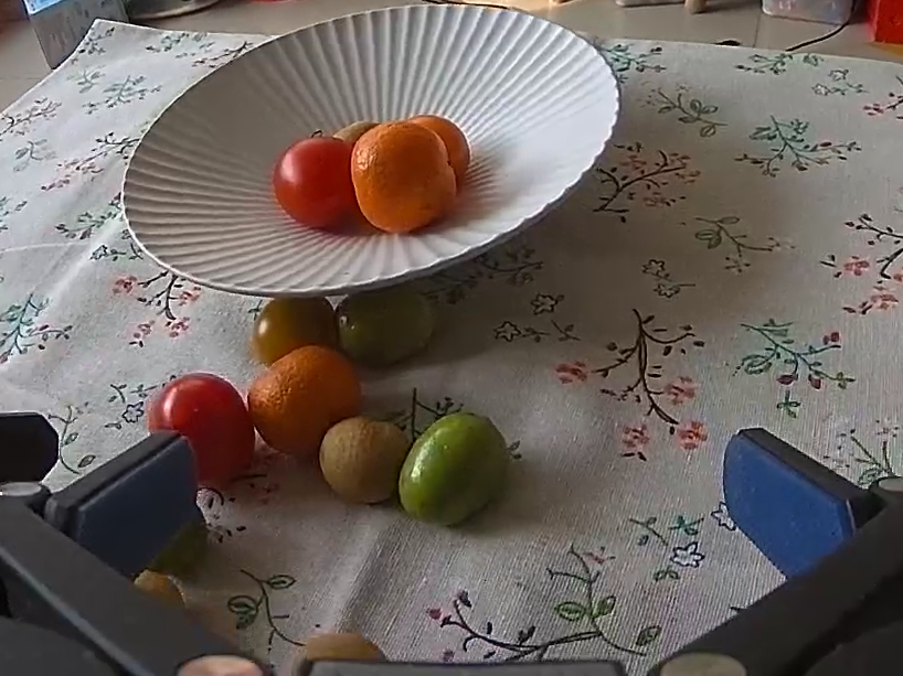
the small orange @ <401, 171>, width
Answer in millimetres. 36 millimetres
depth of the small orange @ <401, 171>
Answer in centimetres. 30.0 centimetres
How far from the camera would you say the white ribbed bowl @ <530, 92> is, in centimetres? 35.9 centimetres
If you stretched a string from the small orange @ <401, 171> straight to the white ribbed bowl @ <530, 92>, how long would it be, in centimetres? 8.9 centimetres
